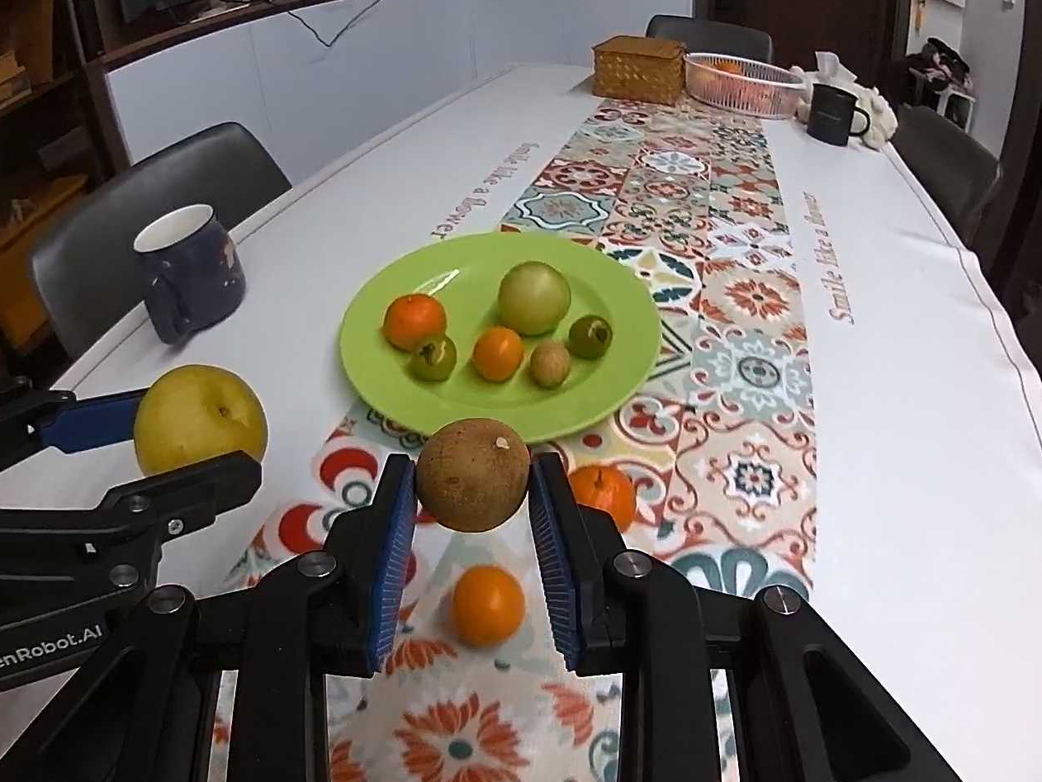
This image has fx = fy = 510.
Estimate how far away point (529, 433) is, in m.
0.270
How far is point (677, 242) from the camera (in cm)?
44.6
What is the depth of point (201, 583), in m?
0.225
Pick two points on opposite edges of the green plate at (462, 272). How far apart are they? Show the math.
Physical size ≈ 21.7 cm
Edges: (343, 321), (659, 348)
Size in the image = √((659 − 343)² + (348 − 321)²) = 317 px
